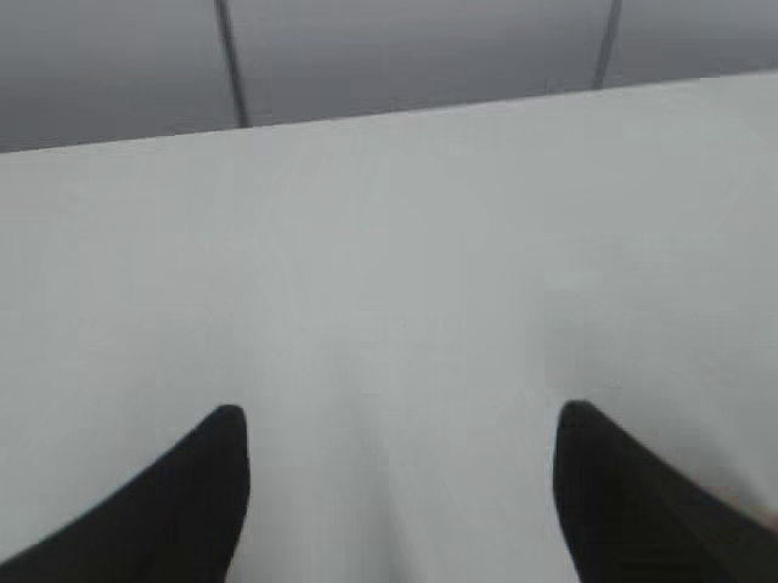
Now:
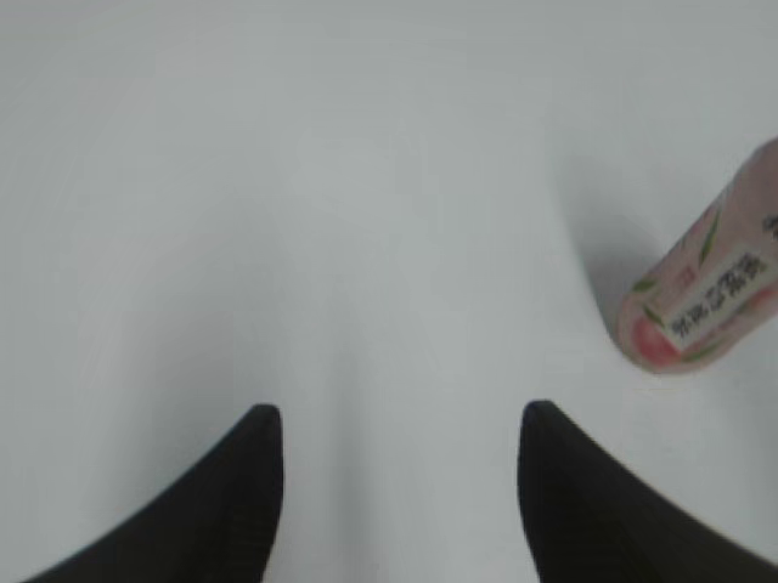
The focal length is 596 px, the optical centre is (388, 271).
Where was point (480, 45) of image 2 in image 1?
[384, 194]
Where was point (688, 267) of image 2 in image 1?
out of view
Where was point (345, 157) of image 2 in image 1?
[215, 369]
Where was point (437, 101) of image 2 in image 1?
[338, 270]
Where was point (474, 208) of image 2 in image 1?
[412, 416]
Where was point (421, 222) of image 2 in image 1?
[336, 456]
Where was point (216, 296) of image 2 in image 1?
out of view
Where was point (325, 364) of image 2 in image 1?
out of view
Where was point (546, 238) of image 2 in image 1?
[525, 447]
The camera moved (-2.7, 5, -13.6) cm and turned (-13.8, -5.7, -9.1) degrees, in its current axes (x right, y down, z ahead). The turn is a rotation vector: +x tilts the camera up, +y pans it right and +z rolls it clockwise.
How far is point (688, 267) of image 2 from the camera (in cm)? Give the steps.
In image 1: out of view, so can't triangulate
Depth by eye ≈ 30.9 cm
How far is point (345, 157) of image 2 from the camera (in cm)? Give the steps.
In image 1: (215, 369)
Lens distortion: small
With the camera's turn undone = (215, 369) rotated by (13.8, 5.7, 9.1) degrees = (277, 201)
Shift in x = 277 - 345 = -68 px
Pixels from centre = 277 - 388 = -111 px
Depth = (focal length * move right - pixels from centre * move ahead) / shift = (596 * (-2.7) - (-111) * (-13.6)) / (-68) = (-1609.2 - 1509.6) / (-68) = -3118.8 / (-68) = 45.9 cm
